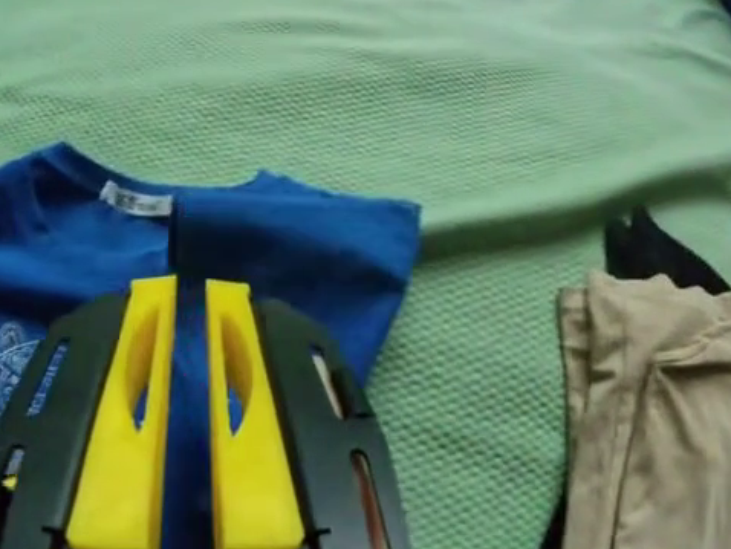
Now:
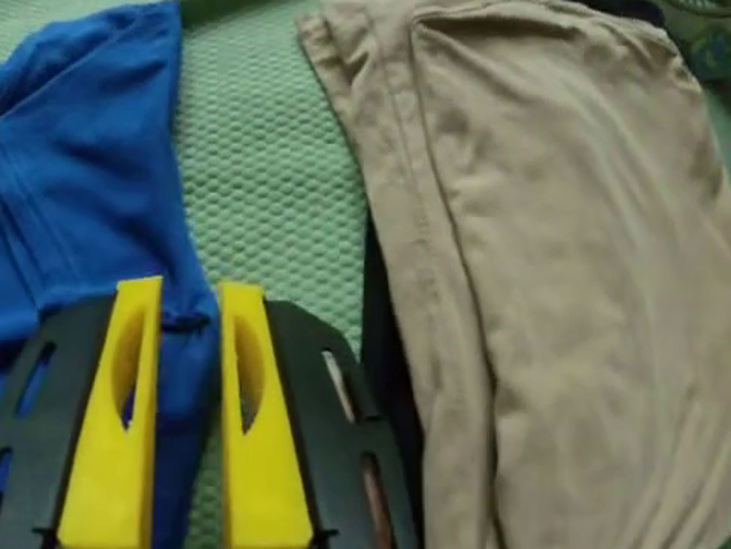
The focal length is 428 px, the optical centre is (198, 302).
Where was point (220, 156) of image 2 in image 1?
[476, 419]
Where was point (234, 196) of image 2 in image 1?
[474, 460]
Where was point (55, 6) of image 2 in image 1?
[327, 146]
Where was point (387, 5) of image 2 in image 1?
[640, 327]
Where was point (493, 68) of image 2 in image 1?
[685, 413]
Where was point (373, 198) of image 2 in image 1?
[572, 503]
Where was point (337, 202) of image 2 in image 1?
[542, 486]
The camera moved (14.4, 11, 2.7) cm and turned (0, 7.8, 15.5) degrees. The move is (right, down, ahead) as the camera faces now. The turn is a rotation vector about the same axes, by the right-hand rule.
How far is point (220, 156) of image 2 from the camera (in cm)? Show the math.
In image 1: (476, 419)
Lens distortion: too large to triangulate
Depth ≈ 22.9 cm
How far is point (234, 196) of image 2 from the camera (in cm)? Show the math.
In image 1: (474, 460)
Lens distortion: too large to triangulate
Depth ≈ 22.2 cm
